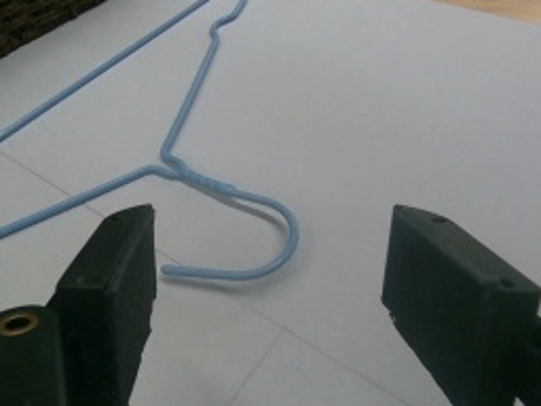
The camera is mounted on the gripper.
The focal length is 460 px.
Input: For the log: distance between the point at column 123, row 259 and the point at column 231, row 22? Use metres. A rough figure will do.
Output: 0.32 m
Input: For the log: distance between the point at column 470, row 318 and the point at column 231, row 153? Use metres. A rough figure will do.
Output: 0.20 m
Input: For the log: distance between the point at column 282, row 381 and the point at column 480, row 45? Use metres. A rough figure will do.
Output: 0.27 m
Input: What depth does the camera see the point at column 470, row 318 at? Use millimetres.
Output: 77 mm
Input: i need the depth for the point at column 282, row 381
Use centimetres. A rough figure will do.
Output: 17 cm
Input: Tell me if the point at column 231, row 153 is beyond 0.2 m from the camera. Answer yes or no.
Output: yes
